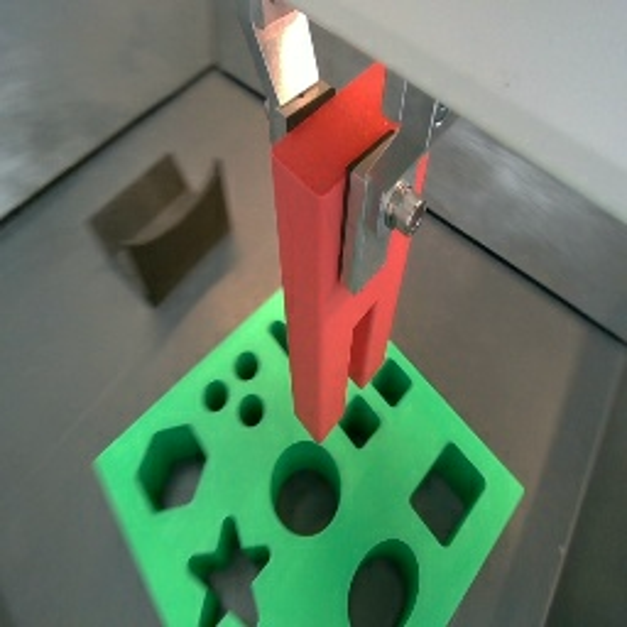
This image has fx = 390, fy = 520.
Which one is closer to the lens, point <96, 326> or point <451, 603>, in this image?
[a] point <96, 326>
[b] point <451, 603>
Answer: [b] point <451, 603>
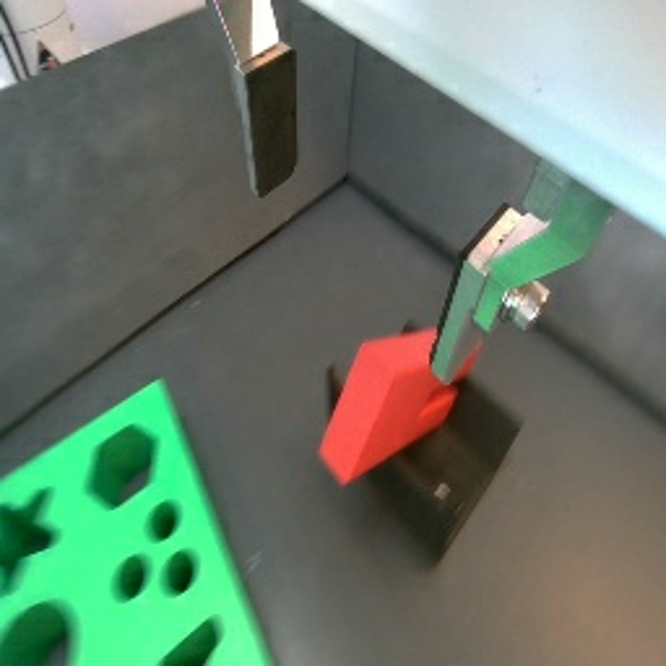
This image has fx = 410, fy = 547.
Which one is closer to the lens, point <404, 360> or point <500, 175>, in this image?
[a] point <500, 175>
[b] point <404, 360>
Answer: [b] point <404, 360>
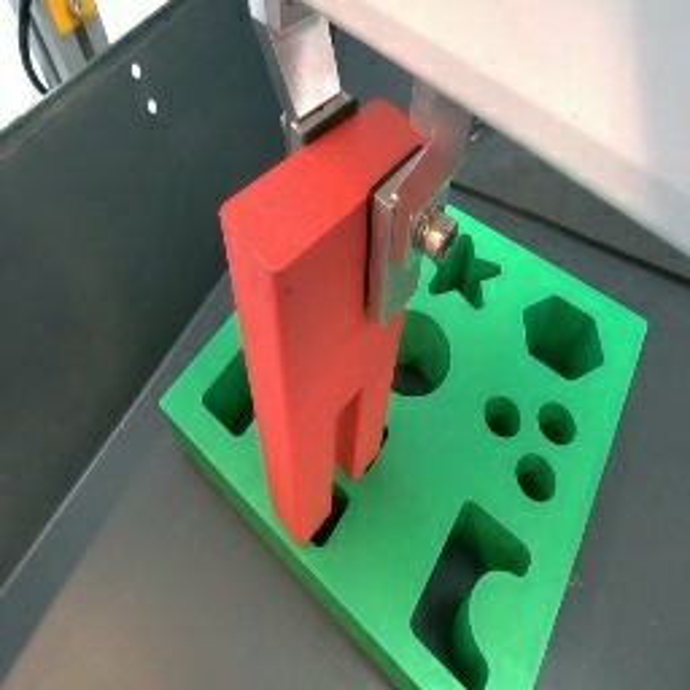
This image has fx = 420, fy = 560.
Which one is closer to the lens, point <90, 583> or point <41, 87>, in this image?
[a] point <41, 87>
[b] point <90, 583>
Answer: [b] point <90, 583>
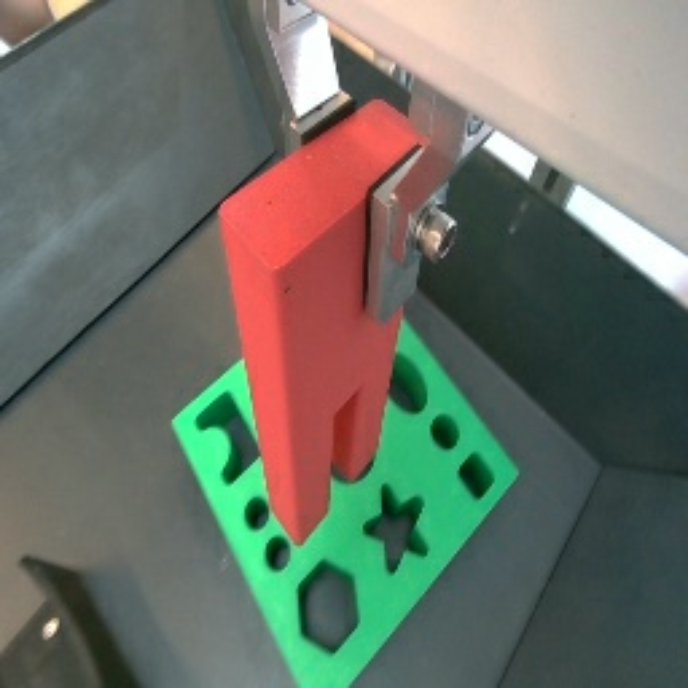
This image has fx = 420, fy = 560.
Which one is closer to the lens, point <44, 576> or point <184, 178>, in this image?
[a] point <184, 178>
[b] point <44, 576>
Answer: [b] point <44, 576>
